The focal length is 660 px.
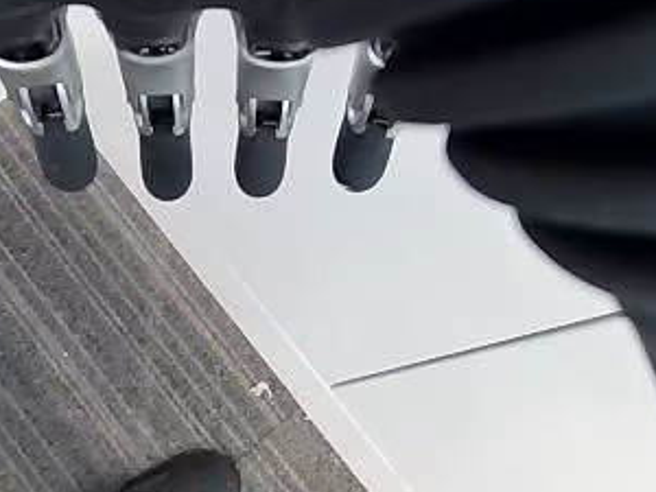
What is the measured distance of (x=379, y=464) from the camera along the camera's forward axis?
60.5 centimetres

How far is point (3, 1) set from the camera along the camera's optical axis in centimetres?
8.1

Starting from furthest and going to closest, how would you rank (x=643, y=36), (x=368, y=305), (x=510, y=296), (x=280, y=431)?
(x=280, y=431), (x=368, y=305), (x=510, y=296), (x=643, y=36)

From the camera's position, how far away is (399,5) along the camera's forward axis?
6.6cm

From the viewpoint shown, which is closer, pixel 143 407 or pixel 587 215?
pixel 587 215

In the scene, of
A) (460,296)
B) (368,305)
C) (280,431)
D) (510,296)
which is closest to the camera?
(510,296)

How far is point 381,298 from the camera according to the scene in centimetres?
41.3

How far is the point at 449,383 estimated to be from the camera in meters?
0.416

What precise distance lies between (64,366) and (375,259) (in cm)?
36.5

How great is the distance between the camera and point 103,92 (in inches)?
21.37

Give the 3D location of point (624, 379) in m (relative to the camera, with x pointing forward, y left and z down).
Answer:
(0.305, -0.124, 0.055)

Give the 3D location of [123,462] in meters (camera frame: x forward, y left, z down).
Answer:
(0.613, 0.192, 0.201)

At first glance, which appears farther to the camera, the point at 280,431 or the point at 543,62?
the point at 280,431

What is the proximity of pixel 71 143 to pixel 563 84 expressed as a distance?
0.116 metres

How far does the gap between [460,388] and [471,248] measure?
12.1cm

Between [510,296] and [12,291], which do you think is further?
[12,291]

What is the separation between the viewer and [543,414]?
0.365m

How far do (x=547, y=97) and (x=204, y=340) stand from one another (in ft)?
2.014

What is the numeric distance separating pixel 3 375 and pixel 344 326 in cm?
33.4

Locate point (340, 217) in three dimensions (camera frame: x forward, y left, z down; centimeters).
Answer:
(39.2, -0.6, -1.7)

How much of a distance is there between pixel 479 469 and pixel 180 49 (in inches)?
15.52

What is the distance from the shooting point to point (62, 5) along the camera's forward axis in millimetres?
83

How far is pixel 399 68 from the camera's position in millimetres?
77
